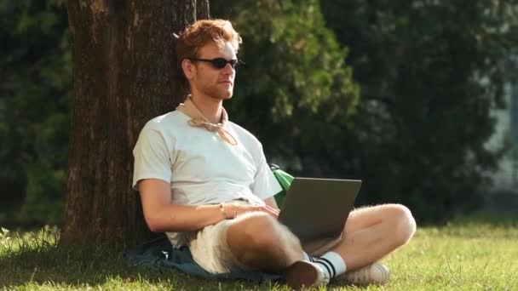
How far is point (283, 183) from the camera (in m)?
16.141
